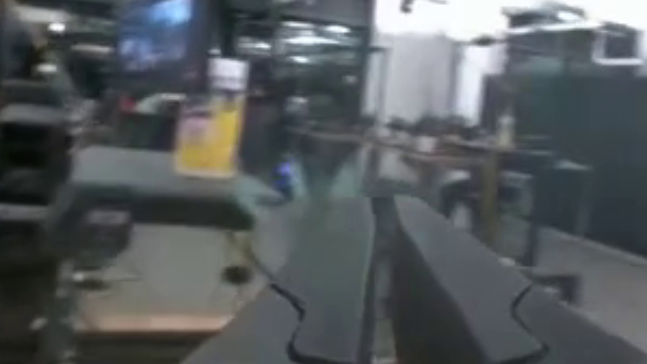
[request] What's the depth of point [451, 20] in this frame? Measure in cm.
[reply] about 511.3 cm
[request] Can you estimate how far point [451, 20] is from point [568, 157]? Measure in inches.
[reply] about 51.2 in
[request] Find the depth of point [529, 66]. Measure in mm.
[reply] about 4855 mm
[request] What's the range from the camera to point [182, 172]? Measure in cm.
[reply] about 124.6 cm
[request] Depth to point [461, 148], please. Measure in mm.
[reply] about 4968 mm
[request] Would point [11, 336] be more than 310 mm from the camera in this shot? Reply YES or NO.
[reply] YES
